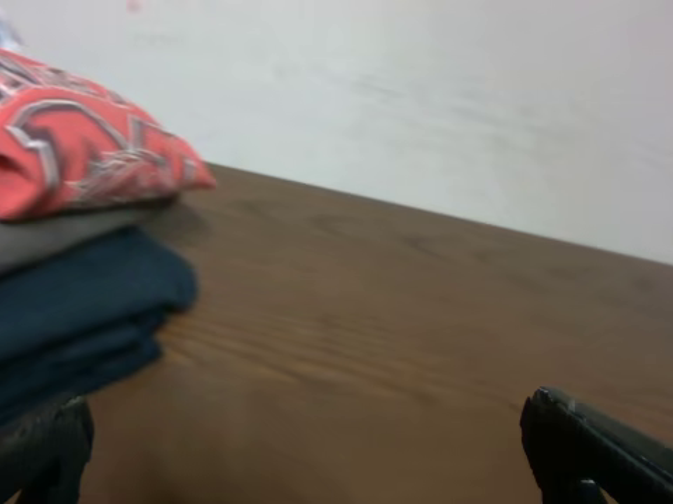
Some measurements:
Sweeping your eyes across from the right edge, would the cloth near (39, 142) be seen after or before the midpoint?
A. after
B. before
A.
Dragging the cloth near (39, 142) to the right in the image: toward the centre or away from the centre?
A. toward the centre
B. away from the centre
A.
